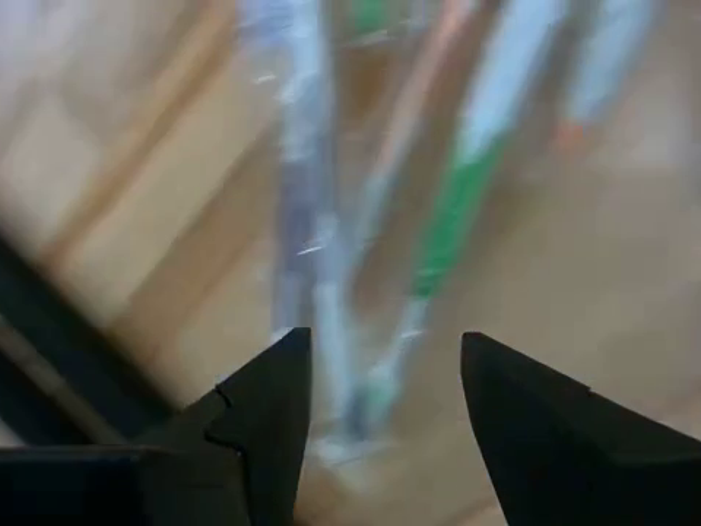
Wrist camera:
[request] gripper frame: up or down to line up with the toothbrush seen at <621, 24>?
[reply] up
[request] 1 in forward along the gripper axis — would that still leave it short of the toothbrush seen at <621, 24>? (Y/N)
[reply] Y
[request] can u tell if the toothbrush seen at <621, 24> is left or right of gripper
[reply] right
